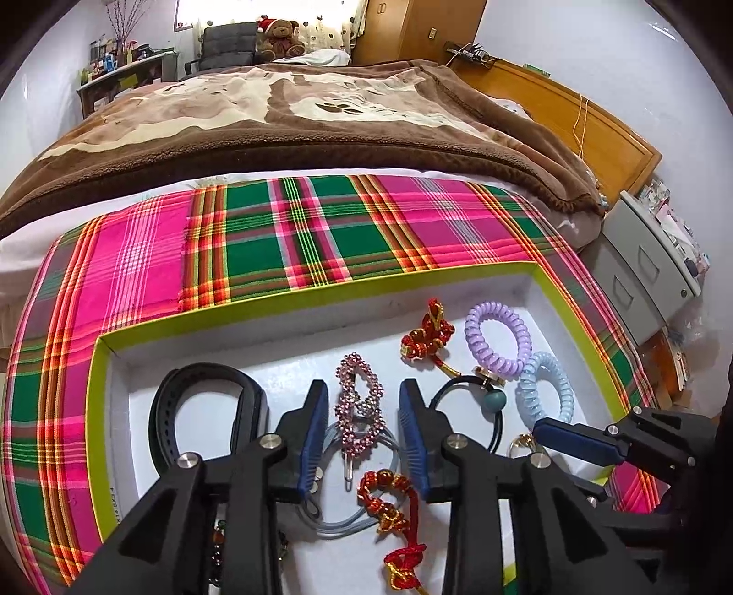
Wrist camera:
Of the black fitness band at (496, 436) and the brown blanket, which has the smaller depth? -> the black fitness band
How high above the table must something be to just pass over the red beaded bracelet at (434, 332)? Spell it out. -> three centimetres
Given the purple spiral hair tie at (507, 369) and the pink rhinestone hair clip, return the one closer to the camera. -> the pink rhinestone hair clip
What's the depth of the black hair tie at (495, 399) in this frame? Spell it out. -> thirteen centimetres
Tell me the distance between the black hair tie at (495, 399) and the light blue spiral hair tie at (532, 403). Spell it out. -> three centimetres
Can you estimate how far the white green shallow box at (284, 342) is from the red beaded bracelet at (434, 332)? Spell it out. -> eight centimetres
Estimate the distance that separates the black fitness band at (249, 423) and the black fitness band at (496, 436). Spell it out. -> twelve centimetres
